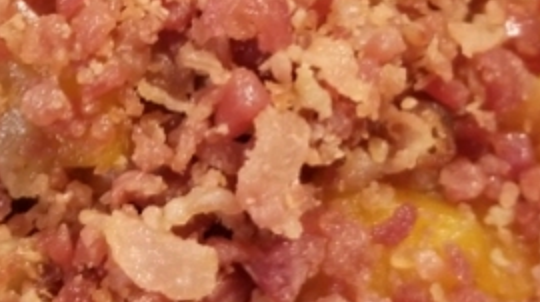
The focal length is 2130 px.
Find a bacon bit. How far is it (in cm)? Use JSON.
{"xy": [277, 173], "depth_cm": 19.3}
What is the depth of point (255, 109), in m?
0.194
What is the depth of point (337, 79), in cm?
19.6
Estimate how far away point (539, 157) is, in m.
0.207
